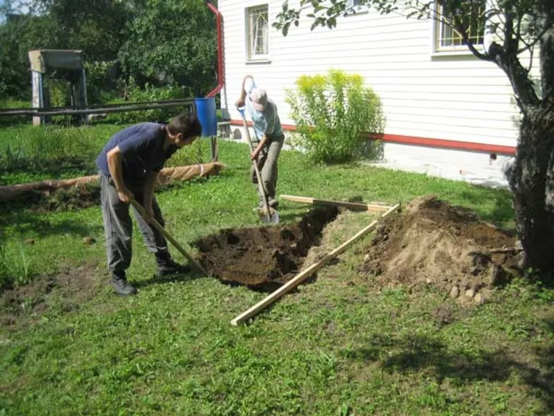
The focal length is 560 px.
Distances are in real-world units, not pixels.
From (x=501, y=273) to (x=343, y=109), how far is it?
6.65 meters

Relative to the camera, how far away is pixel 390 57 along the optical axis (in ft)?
33.7

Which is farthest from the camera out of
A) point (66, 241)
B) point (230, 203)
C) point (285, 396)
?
point (230, 203)

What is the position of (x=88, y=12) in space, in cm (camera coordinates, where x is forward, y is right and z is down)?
(2653, -885, -917)

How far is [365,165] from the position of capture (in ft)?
34.8

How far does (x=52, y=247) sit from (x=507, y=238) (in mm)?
4840

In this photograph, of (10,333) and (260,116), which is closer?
(10,333)

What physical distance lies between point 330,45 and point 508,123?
4456mm

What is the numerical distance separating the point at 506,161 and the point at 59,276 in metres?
6.63

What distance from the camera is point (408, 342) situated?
3.96m

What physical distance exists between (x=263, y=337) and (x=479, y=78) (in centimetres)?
641

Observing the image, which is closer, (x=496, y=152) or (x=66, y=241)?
(x=66, y=241)

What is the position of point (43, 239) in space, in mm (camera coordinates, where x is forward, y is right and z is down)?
(6684, -2762, 374)

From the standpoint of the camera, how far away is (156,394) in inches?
137

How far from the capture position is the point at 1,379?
3725 millimetres

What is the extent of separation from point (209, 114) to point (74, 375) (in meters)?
7.49

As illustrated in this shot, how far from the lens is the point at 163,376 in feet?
12.0

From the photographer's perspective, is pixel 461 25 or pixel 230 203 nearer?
pixel 461 25

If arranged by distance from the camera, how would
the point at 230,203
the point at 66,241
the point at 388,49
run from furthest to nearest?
1. the point at 388,49
2. the point at 230,203
3. the point at 66,241

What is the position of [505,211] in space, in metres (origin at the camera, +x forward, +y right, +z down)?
(7.14, 2.90, 0.04)

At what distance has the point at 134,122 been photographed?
1983 cm

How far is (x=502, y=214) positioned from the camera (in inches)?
275

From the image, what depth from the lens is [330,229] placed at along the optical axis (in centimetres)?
662
